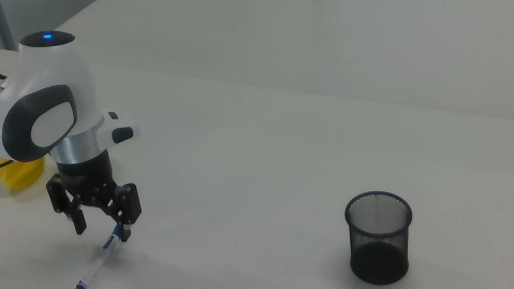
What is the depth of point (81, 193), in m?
0.98
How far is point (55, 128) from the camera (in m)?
0.81
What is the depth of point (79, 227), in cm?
104.1
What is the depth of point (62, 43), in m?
0.83
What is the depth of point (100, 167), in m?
0.94
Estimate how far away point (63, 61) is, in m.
0.83
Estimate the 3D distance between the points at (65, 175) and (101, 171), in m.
0.05
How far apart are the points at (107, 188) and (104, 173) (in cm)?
2.6
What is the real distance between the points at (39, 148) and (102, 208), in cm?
20.8
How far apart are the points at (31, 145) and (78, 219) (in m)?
0.28
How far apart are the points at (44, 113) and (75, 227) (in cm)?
30.3
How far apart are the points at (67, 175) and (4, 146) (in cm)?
16.4
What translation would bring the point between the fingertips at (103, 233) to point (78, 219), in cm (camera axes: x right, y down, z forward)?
-3.9, -2.3, -0.3
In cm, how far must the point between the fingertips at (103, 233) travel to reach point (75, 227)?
4.5
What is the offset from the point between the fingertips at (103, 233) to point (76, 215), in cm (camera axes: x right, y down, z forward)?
-4.0, -3.1, -1.0
